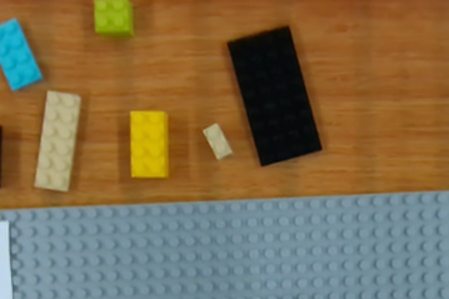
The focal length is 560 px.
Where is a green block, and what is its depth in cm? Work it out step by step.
Pixel: (118, 20)
Opposite edges: (95, 16), (131, 16)
Apparent span = 131 − 95 = 36 px
Physical span ≈ 1.7 cm
Depth = focal length × physical span / apparent span = 560 × 1.7 / 36 = 26.4 cm
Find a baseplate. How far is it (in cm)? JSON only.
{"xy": [154, 284], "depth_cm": 28.8}
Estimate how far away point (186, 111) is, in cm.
28.6
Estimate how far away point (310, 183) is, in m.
0.287
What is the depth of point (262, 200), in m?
0.286
